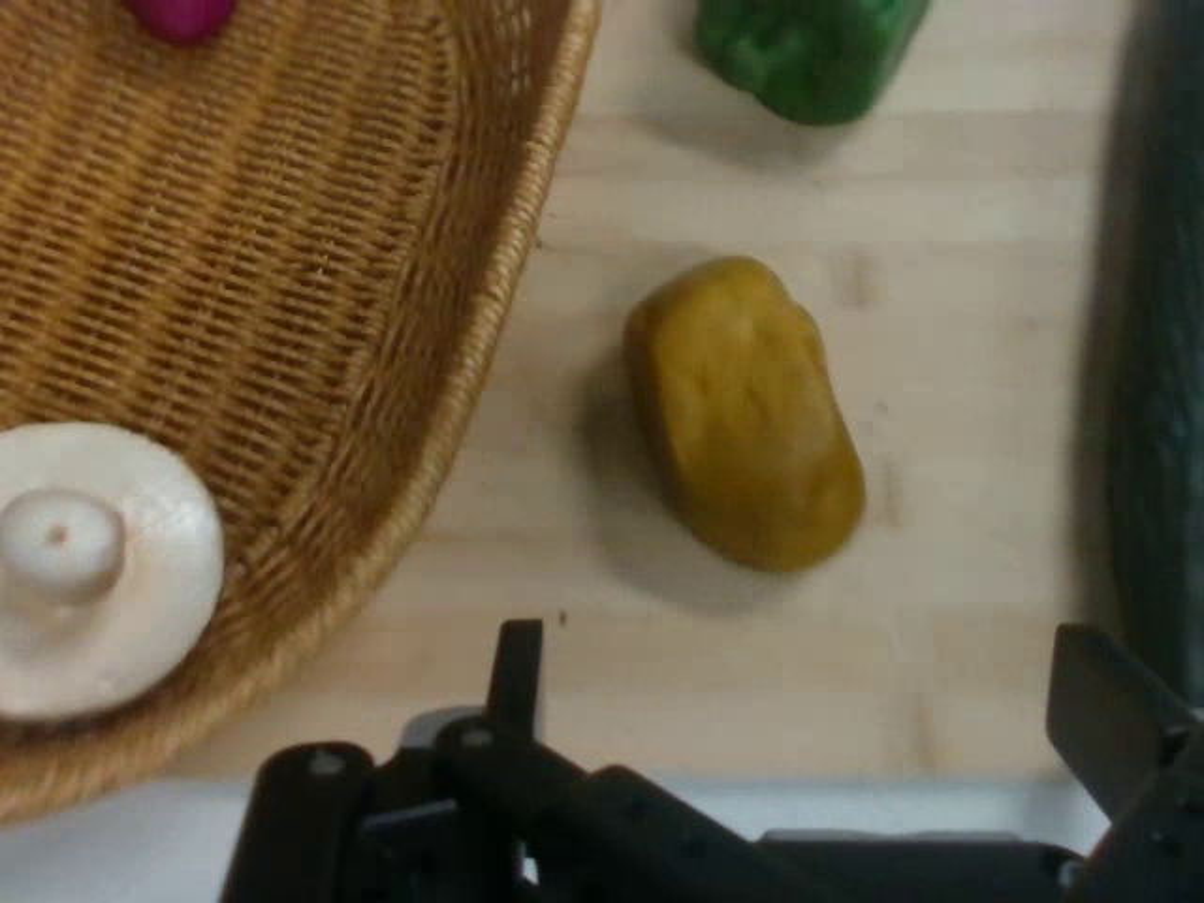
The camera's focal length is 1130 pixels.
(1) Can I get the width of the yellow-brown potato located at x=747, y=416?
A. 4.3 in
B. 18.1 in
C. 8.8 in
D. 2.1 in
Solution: D
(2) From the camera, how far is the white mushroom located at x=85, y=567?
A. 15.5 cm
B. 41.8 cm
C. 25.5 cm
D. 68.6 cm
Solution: C
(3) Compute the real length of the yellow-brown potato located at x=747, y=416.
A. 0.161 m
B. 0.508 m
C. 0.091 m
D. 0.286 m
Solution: C
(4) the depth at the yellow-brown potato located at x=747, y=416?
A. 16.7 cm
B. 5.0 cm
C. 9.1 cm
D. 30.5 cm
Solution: D
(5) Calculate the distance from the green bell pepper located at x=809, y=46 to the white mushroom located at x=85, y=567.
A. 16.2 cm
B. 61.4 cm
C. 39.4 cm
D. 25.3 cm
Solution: D
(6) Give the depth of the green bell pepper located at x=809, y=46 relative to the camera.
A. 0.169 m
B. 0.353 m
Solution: B
